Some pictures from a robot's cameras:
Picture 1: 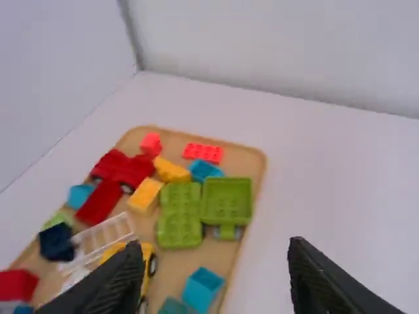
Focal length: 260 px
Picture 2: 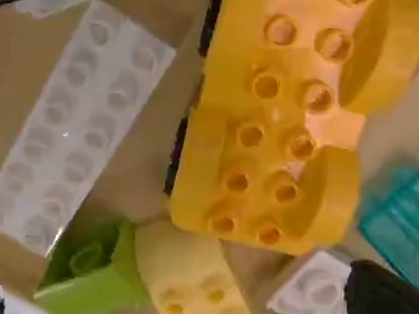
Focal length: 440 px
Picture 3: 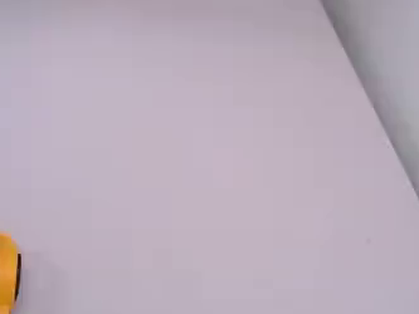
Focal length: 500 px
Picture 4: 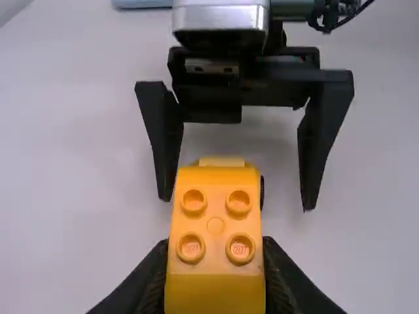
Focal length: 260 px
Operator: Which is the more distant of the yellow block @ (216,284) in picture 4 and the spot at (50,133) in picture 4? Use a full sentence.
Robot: Checking the yellow block @ (216,284) in picture 4 against the spot at (50,133) in picture 4, the farther from the camera turns out to be the spot at (50,133) in picture 4.
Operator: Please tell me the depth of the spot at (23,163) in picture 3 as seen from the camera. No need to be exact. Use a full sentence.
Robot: Measured from the camera, the spot at (23,163) in picture 3 is 33 centimetres away.
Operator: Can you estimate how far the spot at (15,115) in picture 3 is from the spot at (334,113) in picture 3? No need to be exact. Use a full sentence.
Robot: Between the spot at (334,113) in picture 3 and the spot at (15,115) in picture 3, the distance is 30 centimetres.
